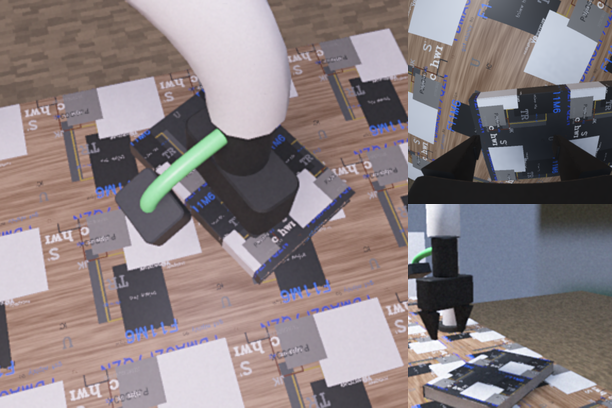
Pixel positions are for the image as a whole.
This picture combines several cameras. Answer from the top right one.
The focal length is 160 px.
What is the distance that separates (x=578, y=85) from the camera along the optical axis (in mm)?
214

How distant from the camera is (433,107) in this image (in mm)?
251

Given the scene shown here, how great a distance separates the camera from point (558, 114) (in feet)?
0.709

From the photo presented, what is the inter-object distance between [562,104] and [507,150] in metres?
0.110

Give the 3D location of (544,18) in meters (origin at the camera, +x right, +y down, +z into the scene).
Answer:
(0.045, -0.108, 0.189)

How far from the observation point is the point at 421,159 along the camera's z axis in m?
0.309

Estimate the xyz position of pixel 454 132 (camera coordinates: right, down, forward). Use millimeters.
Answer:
(-98, 52, 269)

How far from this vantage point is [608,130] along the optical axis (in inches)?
8.83

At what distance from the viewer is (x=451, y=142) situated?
28.0cm

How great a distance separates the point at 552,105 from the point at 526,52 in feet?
0.259

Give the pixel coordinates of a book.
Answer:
(543, 114)

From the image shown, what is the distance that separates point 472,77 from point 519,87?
0.224ft

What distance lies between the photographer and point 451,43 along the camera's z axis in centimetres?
20.8

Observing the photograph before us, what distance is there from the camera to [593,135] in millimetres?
229
